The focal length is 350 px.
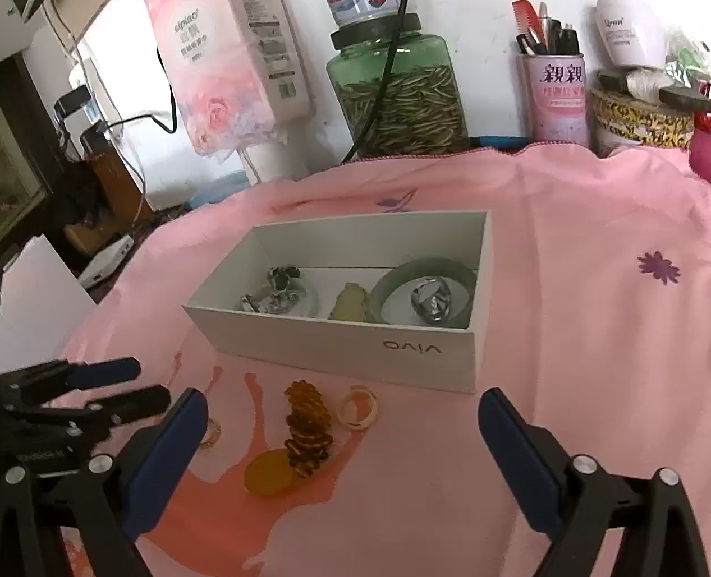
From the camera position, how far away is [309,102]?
36.0cm

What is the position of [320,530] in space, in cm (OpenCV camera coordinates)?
(-1.5, 10.9, 12.7)

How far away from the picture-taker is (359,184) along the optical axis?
0.30 meters

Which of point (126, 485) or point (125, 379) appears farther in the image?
point (125, 379)

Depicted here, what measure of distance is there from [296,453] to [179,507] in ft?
0.29

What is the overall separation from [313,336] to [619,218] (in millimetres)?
246

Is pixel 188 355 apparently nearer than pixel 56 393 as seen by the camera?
No

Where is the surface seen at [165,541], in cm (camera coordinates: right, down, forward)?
(-10.4, 14.1, 13.1)

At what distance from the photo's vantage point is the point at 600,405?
125 millimetres

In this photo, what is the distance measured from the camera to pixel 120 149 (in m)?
0.56

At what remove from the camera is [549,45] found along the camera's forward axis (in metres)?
0.21

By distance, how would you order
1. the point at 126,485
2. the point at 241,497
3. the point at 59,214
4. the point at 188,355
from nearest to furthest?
the point at 126,485
the point at 241,497
the point at 188,355
the point at 59,214

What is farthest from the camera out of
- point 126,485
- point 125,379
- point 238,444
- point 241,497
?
point 125,379

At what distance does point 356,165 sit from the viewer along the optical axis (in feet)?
0.97

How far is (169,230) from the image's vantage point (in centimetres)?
40.9

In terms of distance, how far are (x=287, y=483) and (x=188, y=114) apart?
385 millimetres

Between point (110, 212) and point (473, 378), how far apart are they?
2.69 meters

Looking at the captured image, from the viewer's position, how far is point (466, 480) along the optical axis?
12.6cm

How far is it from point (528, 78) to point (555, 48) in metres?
0.04

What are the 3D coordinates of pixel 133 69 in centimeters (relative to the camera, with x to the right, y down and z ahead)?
(-37.1, -37.9, 40.8)

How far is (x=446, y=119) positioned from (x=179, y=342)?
30.5cm

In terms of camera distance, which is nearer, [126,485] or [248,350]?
[126,485]

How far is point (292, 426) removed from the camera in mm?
158
